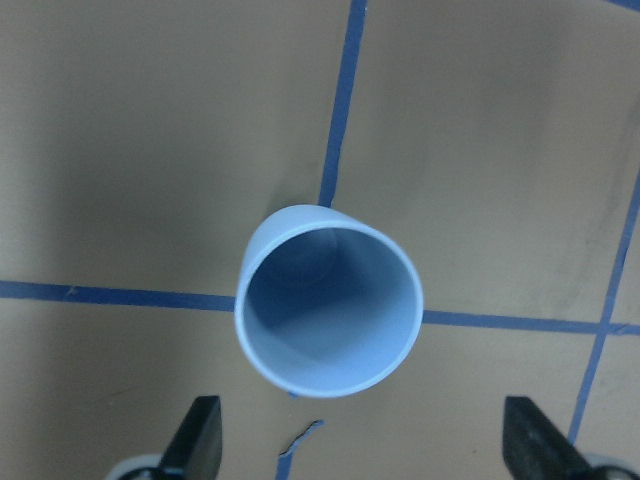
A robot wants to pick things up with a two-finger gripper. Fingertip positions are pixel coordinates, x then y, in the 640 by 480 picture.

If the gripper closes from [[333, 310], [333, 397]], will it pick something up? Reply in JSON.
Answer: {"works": true}

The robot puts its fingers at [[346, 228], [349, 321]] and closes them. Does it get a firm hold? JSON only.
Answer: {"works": false, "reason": "finger_hits_object"}

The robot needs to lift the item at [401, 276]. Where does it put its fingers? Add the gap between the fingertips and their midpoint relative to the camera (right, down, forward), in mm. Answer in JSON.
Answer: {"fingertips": [[189, 299], [287, 280]], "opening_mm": 47, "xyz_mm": [-41, 24, 222]}

